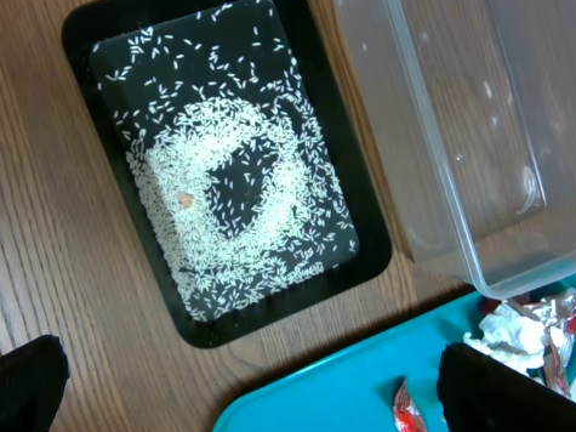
depth to point (398,262) ... 38.4 centimeters
point (377,342) observed depth ... 37.5 centimeters
point (143,58) z distance from camera ... 31.5 centimeters
point (368,158) distance from lens ... 37.3 centimeters
point (528,199) z distance from camera ... 42.2 centimeters
distance camera to point (491,69) ... 40.8 centimeters
lens-to-point (118,379) distance ... 31.5 centimeters
